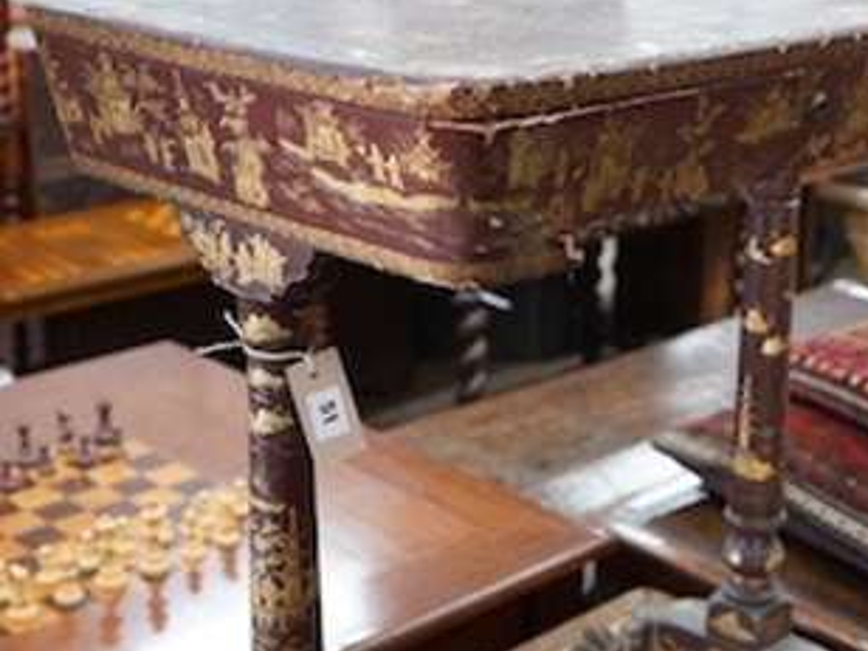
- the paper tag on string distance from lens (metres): 1.58
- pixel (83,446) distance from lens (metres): 2.59
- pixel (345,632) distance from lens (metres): 2.22
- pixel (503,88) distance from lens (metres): 1.39
